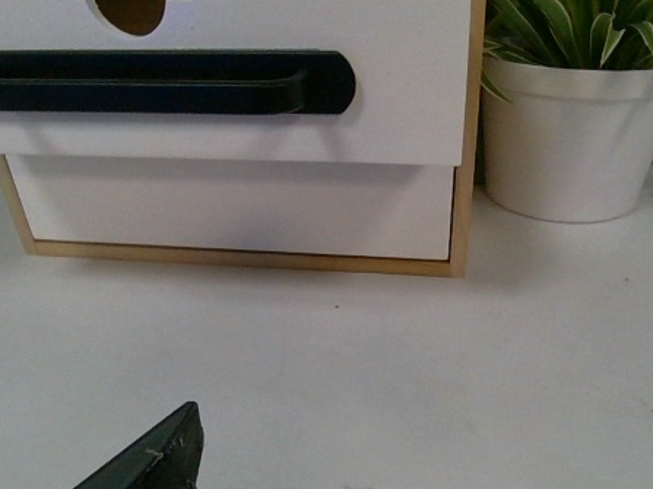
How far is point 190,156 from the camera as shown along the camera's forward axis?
0.322 metres

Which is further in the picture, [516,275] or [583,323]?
[516,275]

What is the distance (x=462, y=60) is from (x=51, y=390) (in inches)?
11.18

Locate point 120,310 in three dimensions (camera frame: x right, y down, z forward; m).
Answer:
(-0.140, 0.045, 0.408)

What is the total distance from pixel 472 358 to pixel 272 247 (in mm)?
173

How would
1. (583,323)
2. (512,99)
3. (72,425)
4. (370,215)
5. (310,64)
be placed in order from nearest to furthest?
(310,64) → (72,425) → (583,323) → (370,215) → (512,99)

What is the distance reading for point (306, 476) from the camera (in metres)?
0.270

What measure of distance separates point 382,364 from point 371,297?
7.4cm

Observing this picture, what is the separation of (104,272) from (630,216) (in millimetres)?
449

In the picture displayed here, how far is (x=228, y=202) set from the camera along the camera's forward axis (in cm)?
42.6

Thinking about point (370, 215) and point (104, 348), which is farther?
point (370, 215)

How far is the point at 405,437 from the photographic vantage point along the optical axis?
288 millimetres

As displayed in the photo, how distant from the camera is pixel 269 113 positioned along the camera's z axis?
271 mm

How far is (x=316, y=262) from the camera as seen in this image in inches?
17.23

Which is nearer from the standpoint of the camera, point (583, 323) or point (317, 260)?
point (583, 323)

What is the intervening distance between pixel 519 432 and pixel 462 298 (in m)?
0.129

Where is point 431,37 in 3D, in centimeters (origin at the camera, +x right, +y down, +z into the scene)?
(4.8, -9.4, 26.8)

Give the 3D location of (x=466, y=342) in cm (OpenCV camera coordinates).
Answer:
(8.8, 6.1, 35.5)

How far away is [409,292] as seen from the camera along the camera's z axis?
0.408 metres

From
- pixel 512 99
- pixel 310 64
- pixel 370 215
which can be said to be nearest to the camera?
pixel 310 64

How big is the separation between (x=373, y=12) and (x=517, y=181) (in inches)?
11.00

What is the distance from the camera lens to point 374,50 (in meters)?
0.276

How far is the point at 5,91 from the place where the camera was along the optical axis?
29.4 cm
